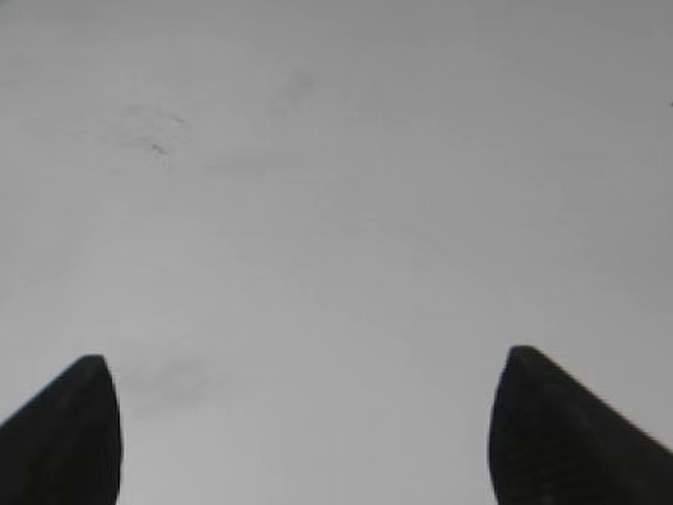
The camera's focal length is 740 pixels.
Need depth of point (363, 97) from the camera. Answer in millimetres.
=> 486 mm
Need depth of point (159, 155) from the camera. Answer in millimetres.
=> 452 mm
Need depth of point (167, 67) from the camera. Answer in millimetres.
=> 501 mm
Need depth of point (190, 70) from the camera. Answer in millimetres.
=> 500 mm
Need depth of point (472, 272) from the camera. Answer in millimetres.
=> 402 mm
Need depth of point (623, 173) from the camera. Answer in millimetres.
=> 448 mm
